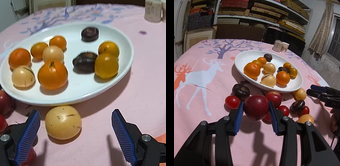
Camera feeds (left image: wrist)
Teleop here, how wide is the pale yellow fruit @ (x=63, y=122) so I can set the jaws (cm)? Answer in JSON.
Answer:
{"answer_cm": 4.1}
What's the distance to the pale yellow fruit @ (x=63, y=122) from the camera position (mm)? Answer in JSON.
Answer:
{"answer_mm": 134}
